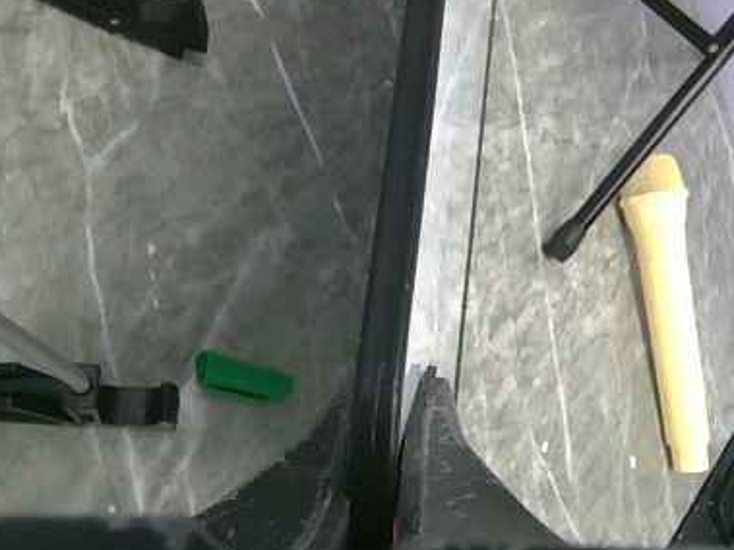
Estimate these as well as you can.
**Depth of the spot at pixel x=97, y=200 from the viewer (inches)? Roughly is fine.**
11 inches

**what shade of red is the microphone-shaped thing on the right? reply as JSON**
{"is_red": false, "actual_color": "pale yellow"}

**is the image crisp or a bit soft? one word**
Soft

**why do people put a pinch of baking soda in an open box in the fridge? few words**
To absorb odors

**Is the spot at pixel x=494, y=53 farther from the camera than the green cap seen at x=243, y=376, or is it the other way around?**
The spot at pixel x=494, y=53

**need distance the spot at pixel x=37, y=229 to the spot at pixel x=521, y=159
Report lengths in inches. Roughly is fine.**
12 inches

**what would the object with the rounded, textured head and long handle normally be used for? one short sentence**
It looks like a handheld microphone, normally used to pick up someone's voice when speaking or singing.

